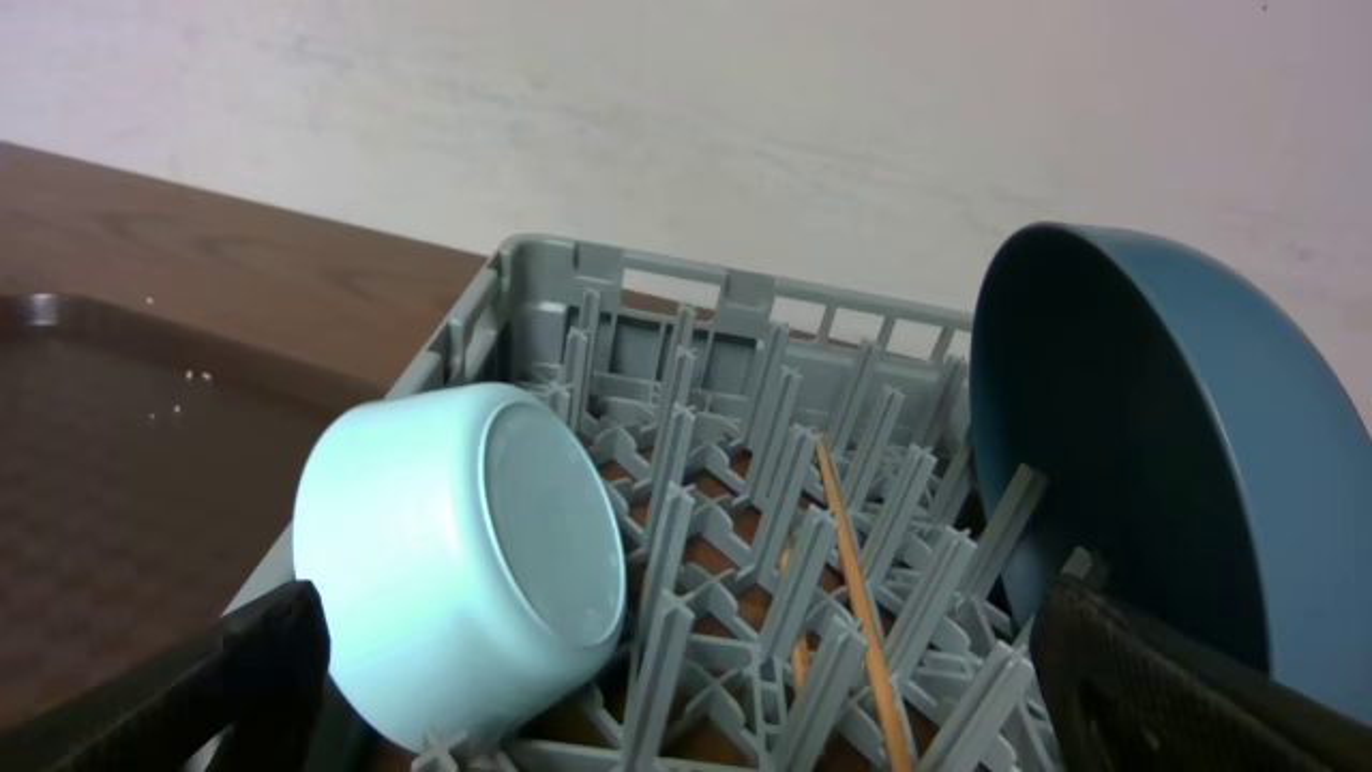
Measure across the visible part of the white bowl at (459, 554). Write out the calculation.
Physical span ≈ 10.1 cm
Opposite edges: (404, 400), (517, 724)
Apparent span = sqrt((517 - 404)^2 + (724 - 400)^2) = 343 px
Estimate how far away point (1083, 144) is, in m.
0.524
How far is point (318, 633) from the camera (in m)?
0.091
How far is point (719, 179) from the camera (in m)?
0.576
